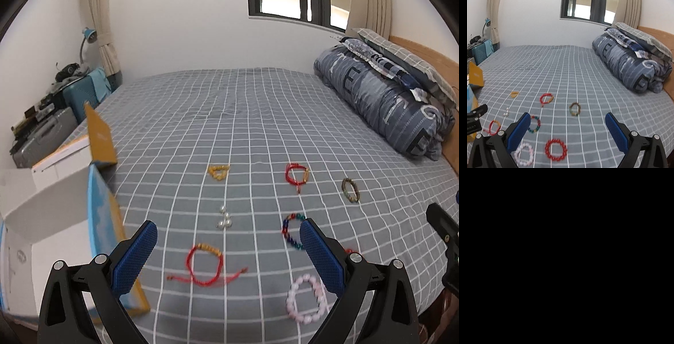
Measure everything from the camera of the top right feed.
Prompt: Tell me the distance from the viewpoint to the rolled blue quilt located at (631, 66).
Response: About 49.3 cm.

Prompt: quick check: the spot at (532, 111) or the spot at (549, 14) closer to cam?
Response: The spot at (532, 111).

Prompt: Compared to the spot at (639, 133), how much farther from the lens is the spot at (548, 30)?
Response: About 78.4 cm.

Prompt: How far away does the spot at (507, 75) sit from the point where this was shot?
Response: About 57.2 cm.

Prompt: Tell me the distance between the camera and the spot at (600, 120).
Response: About 33.8 cm.

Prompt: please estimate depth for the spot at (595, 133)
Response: About 28.6 cm.

